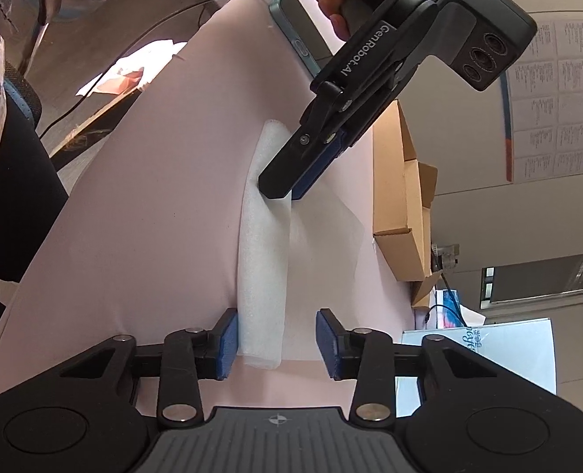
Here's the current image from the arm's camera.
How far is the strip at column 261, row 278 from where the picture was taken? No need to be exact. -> I'd say 18 cm.
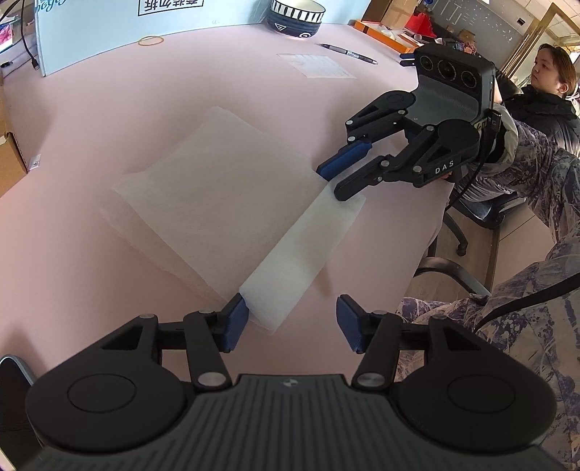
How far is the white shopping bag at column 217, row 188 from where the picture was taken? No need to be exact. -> I'd say 21 cm.
